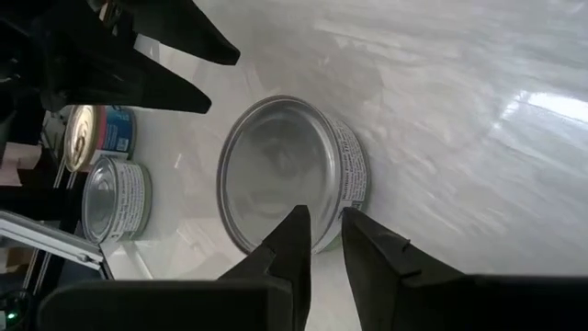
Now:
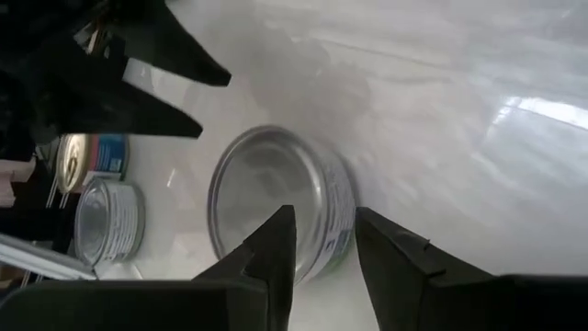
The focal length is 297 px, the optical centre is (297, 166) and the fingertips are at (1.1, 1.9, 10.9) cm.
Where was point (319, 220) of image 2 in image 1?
[332, 189]
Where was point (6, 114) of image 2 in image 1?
[15, 76]
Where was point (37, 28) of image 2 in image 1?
out of view
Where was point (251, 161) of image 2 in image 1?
[261, 135]
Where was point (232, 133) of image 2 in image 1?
[242, 109]
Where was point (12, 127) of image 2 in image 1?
[21, 101]
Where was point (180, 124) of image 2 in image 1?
[189, 97]
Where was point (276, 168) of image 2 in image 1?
[288, 143]
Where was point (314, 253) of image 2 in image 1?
[325, 224]
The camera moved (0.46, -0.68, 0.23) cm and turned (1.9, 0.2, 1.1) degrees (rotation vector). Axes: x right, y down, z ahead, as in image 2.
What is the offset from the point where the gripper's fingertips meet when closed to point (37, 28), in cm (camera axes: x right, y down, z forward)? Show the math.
In image 1: out of view, so can't triangulate
Depth ≈ 13.6 cm
Right of the camera = (x − centre x) × depth / focal length = (37 − 297) × 13.6 / 297 = -11.9 cm
Down from the camera = (y − centre y) × depth / focal length = (28 − 166) × 13.6 / 297 = -6.3 cm
From the fingertips = (right, down, depth) − fingertips = (-11.9, -6.3, 13.6) − (1.1, 1.9, 10.9) = (-13.0, -8.2, 2.7) cm
Between the fingers? no
